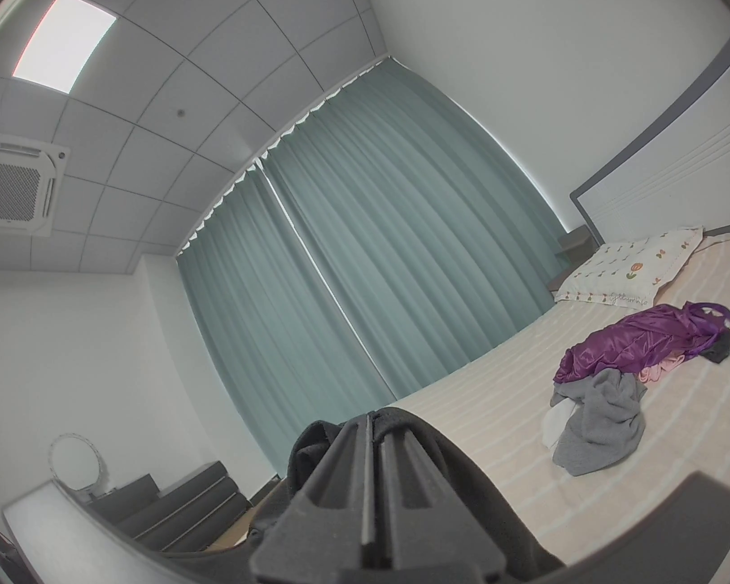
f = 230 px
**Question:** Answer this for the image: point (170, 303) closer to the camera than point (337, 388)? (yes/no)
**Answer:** no

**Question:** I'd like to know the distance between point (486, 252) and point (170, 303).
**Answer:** Somewhere around 10.1 feet.

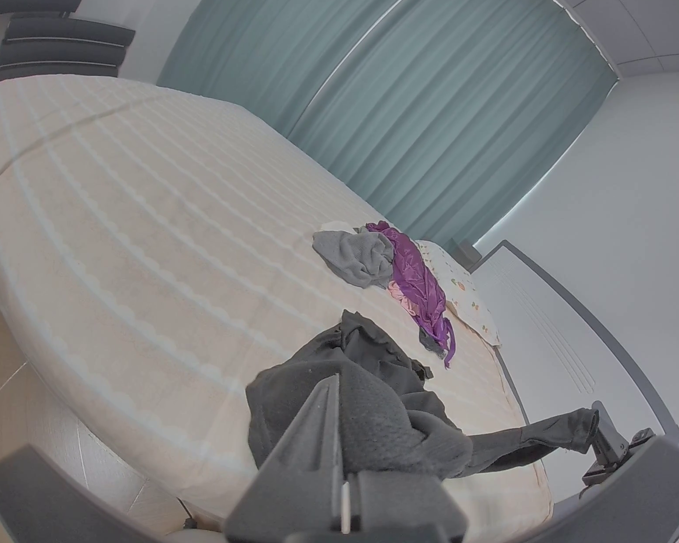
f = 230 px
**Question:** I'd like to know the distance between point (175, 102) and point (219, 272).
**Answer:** Somewhere around 2.8 feet.

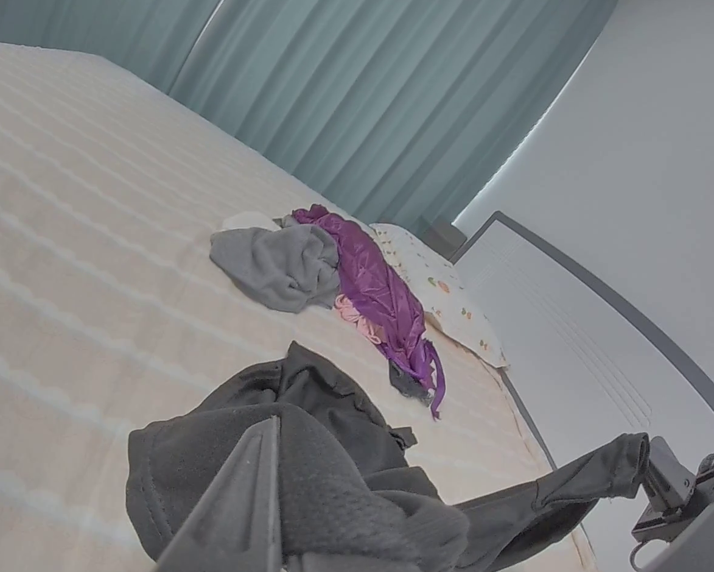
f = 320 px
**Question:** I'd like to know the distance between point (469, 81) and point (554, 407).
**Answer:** Somewhere around 5.0 feet.

